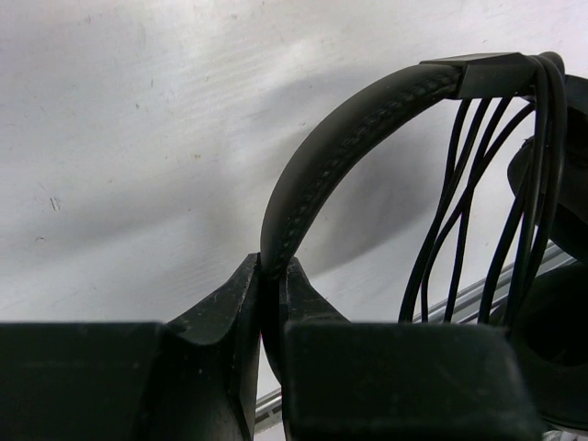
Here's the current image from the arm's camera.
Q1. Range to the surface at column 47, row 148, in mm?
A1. The depth is 150 mm.

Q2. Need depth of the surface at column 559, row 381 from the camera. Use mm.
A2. About 148 mm.

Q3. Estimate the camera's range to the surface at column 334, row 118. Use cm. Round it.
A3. It's roughly 11 cm from the lens.

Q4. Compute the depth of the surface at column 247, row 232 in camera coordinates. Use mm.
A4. I'd estimate 208 mm.

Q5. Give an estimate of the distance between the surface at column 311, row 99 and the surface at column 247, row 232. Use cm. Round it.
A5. That's roughly 8 cm.

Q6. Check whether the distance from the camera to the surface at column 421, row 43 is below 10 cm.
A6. nope

